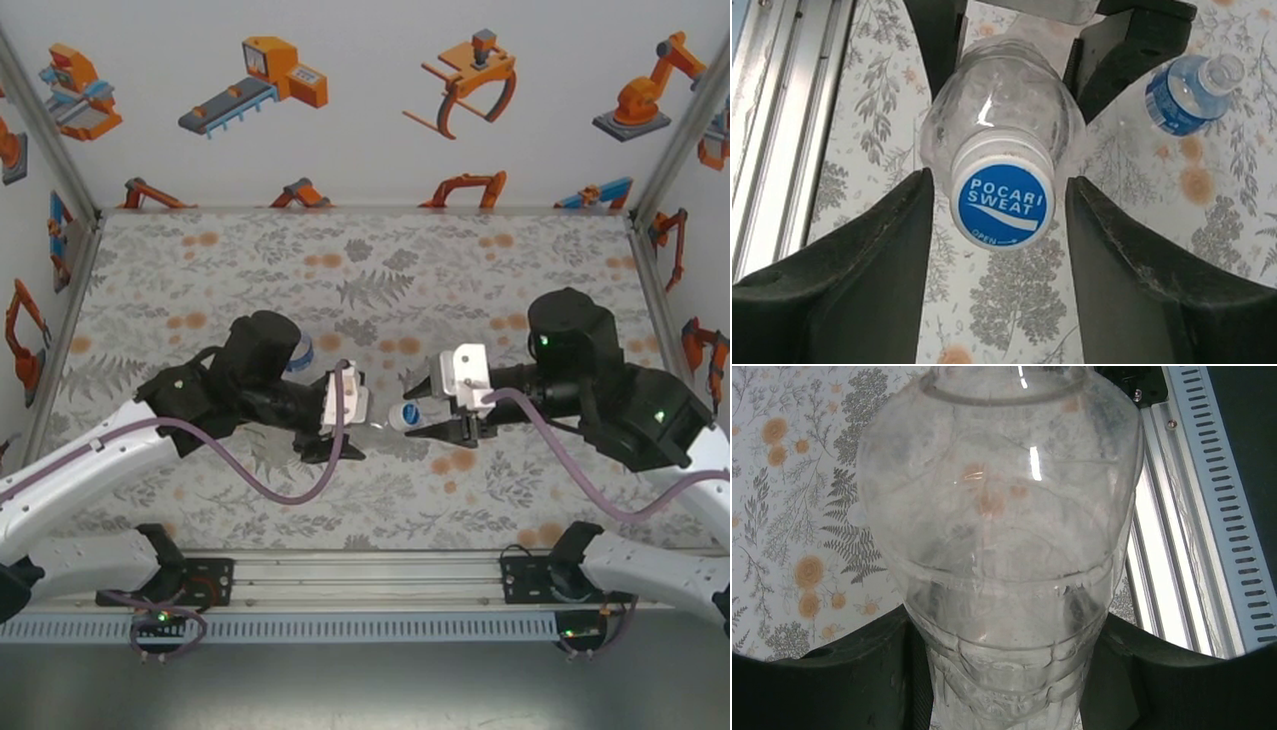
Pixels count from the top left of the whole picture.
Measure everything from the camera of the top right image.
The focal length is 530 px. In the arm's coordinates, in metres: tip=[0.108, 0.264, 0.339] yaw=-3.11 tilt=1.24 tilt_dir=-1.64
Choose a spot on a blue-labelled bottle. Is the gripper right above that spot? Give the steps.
Blue-labelled bottle: pixel (1184, 98)
Going straight down, the gripper lands at: (998, 186)
Error right in the picture ≈ 0.227 m
Error up in the picture ≈ 0.142 m
Picture right, in the arm's axes = (cos(yaw), sin(yaw)) = (cos(-3.11), sin(-3.11)) = (-1.000, -0.032)
Picture up, in the arm's axes = (-sin(yaw), cos(yaw)) = (0.032, -1.000)
Move = error right · picture right + error up · picture up = 0.227 · (-1.000, -0.032) + 0.142 · (0.032, -1.000) = (-0.222, -0.149) m
Goal = tip + move = (0.108, 0.264) + (-0.222, -0.149) = (-0.114, 0.115) m
Length of the move = √((-0.222)² + (-0.149)²) = 0.267 m
Lined up (within 0.02 m)? 0.267 ≥ 0.02, so no
